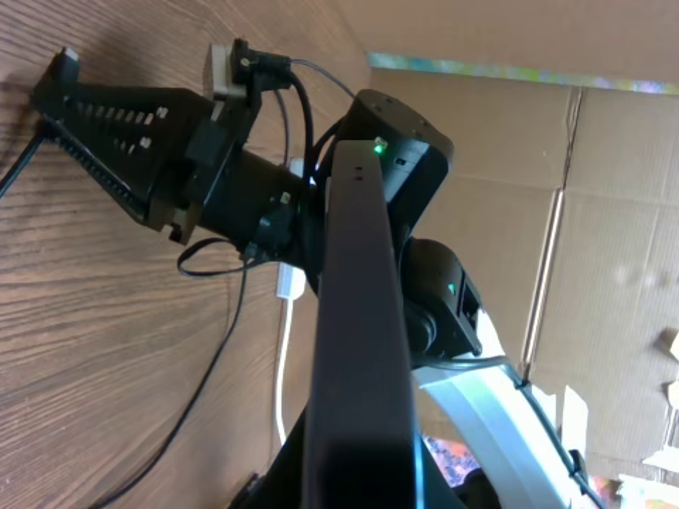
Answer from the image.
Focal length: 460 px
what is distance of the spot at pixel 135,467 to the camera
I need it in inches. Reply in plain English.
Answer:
The range from the camera to the spot at pixel 135,467 is 16.6 inches.
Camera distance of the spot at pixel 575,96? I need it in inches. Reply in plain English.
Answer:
The range from the camera to the spot at pixel 575,96 is 36.0 inches.
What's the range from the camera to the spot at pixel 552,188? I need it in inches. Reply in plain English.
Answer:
The depth of the spot at pixel 552,188 is 37.1 inches.
